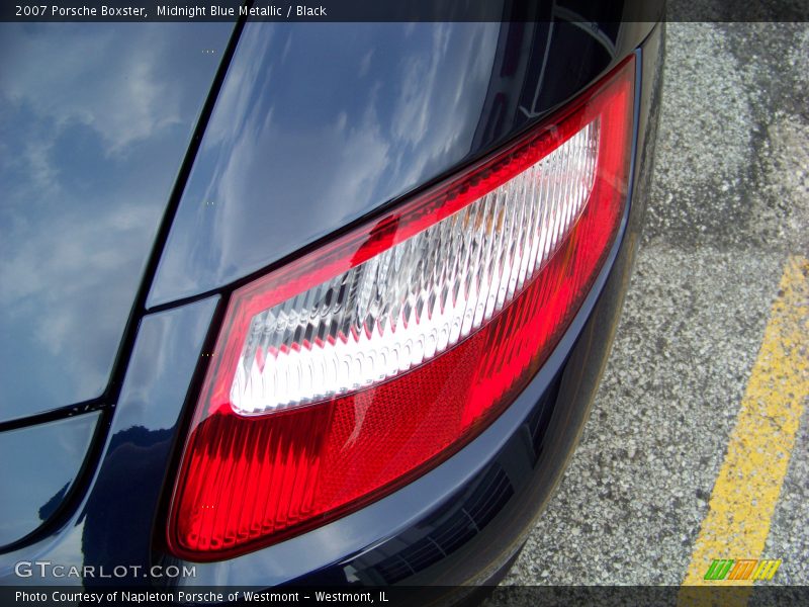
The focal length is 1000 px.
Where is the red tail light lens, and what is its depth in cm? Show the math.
Location: (398, 333)
Endpoints: (172, 539), (633, 82)
Size in pixels = sqrt((633 - 172)^2 + (539 - 82)^2) = 649 px
Real size: about 46.0 cm
Depth = focal length * real size / size in pixels = 1000 * 46.0 / 649 = 70.9 cm
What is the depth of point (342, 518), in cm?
71.4
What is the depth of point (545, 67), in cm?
72.6
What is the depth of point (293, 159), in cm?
68.9
